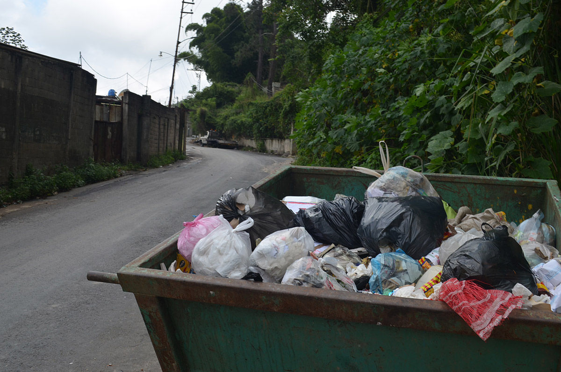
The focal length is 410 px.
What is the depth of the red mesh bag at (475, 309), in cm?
116.2
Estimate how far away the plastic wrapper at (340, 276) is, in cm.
170.2
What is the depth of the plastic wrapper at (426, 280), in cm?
169.2
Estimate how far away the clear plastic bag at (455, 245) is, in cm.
194.7
